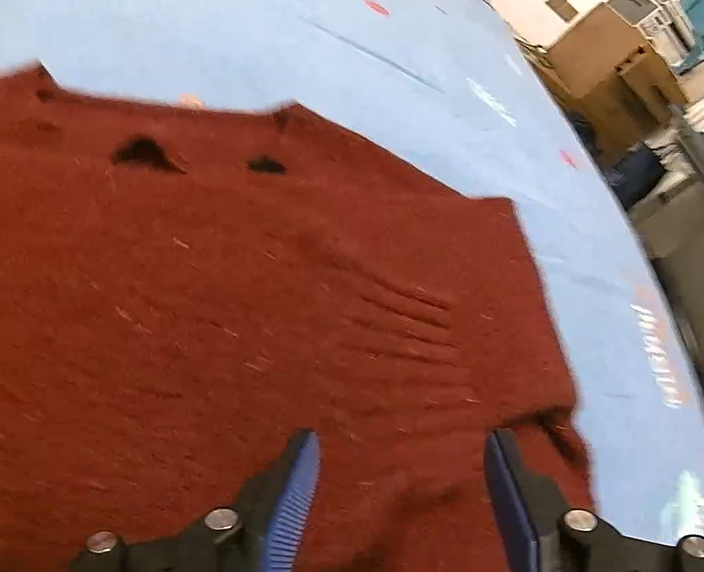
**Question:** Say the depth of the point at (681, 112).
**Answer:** About 1284 mm

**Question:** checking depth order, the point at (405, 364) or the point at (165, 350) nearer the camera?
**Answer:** The point at (165, 350)

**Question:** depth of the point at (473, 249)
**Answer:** About 289 mm

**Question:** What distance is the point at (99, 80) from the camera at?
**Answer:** About 258 mm

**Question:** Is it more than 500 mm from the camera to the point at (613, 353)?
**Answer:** No

